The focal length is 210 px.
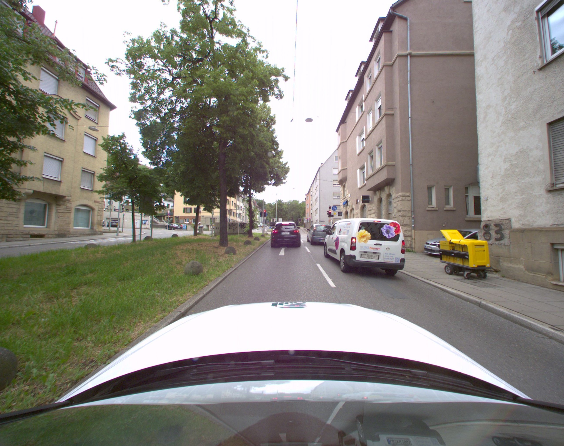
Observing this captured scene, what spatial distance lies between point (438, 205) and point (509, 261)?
22.2 ft

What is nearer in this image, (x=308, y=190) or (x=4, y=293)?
(x=4, y=293)

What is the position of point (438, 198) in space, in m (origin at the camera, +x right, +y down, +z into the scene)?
(8.84, -1.32, 12.20)

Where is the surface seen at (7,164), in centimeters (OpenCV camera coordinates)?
(-744, -152, 564)

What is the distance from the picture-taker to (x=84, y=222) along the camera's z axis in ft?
64.8

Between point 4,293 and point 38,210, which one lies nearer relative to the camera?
point 4,293

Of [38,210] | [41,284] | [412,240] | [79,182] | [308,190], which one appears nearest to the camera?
[41,284]

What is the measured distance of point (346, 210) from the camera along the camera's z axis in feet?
80.7

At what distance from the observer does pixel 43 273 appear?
4.69 meters

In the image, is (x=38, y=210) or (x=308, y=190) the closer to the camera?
(x=38, y=210)

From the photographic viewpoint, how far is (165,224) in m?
51.0

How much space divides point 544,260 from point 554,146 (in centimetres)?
282

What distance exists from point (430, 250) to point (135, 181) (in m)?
16.5

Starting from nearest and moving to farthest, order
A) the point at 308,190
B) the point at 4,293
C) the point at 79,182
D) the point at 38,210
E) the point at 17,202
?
the point at 4,293 < the point at 17,202 < the point at 38,210 < the point at 79,182 < the point at 308,190

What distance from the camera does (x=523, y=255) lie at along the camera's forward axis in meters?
5.80

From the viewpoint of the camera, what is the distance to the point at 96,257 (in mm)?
7141

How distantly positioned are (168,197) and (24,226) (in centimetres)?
1202

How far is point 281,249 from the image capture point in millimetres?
12732

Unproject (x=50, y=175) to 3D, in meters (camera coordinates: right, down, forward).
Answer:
(-17.56, -3.37, 15.72)

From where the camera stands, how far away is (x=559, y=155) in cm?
516

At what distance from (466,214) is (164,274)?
49.6 ft

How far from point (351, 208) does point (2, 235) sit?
87.7ft

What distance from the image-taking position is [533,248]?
219 inches
